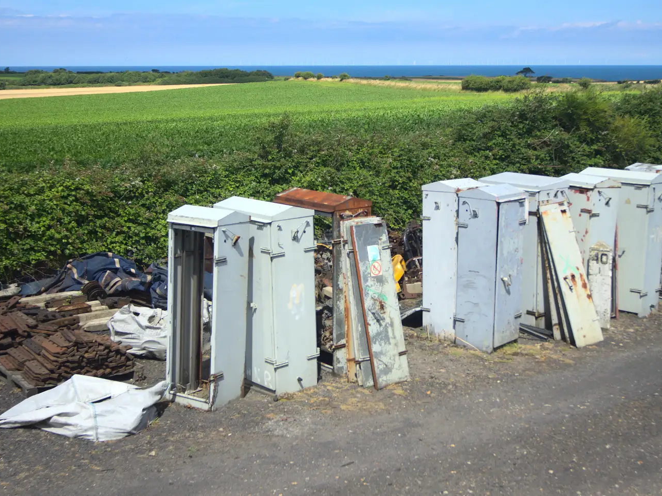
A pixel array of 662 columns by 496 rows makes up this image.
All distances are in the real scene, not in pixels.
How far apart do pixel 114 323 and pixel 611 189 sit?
6.40 meters

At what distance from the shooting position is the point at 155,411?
546 cm

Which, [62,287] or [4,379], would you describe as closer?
[4,379]

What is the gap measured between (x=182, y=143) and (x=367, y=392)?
14.0 meters

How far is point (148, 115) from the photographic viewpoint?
31342mm

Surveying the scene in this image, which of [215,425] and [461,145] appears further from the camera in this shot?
[461,145]

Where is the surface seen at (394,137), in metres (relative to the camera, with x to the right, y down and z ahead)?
(1.49, -2.57, 14.36)

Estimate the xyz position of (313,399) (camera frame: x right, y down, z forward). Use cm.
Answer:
(-16, 143, 586)

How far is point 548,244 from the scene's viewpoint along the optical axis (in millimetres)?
7323

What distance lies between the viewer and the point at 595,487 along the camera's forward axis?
4352 millimetres

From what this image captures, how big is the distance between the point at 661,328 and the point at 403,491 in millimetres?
5355

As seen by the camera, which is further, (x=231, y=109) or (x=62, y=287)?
(x=231, y=109)

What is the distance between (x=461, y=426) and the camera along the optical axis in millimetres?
5285

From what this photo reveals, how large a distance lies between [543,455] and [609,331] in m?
3.64

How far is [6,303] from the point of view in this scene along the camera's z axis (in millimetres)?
8068

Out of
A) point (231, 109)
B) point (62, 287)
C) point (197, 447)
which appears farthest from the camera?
point (231, 109)

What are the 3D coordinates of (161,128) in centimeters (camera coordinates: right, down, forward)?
(-609, -431, 2261)

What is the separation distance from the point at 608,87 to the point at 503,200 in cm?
3459

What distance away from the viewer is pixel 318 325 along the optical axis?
7.38m

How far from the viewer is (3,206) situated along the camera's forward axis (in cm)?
917

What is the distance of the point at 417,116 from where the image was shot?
2331cm

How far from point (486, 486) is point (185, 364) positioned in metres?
3.01

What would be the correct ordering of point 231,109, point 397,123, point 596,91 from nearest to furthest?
1. point 596,91
2. point 397,123
3. point 231,109
